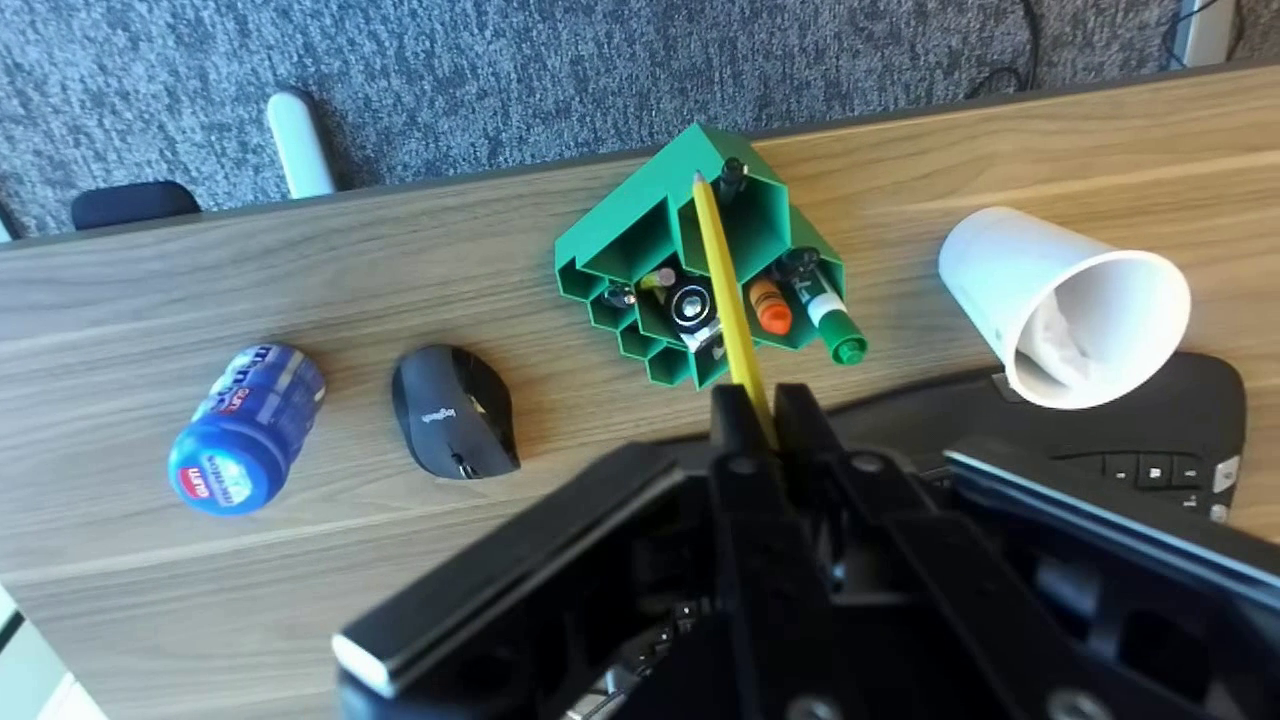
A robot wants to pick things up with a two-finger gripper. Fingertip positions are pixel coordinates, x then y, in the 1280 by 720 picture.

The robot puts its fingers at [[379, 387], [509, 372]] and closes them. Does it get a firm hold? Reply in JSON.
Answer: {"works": true}

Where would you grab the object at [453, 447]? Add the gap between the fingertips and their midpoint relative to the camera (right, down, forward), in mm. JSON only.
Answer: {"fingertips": [[387, 417], [523, 402]], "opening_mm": 87, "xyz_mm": [-117, 32, 470]}

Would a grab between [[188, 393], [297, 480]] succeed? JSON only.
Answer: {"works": true}

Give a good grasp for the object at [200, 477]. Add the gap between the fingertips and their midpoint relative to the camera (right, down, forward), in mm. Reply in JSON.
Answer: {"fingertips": [[171, 410], [311, 473]], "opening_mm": 76, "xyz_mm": [-212, 45, 394]}

